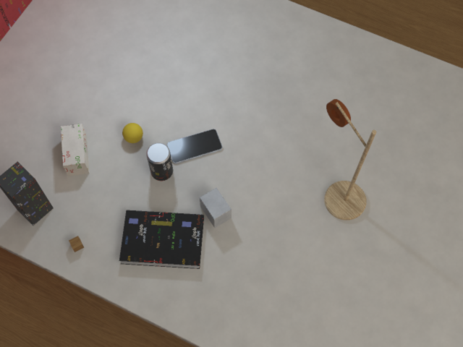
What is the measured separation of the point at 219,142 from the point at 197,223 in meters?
0.28

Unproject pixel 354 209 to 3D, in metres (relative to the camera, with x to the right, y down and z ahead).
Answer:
(0.348, 0.102, 1.892)

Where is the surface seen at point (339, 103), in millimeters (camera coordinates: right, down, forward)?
(266, -173, 1636)

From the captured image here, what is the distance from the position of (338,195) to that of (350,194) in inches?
1.40

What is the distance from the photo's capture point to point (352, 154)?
1.98 m

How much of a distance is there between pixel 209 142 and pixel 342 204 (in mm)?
431

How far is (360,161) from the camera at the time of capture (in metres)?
1.67

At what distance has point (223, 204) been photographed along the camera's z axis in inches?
72.28

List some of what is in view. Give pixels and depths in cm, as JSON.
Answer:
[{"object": "book", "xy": [162, 239], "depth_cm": 183.4}]

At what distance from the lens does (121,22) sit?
217.9 cm

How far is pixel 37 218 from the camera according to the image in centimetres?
186.8

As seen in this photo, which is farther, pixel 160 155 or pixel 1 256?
pixel 1 256

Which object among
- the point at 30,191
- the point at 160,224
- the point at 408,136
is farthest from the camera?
the point at 408,136

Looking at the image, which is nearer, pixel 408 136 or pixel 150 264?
pixel 150 264

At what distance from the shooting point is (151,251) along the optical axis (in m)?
1.82

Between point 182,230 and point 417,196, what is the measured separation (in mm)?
685

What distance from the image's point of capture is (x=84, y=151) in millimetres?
1907

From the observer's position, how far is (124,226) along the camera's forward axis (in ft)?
6.07
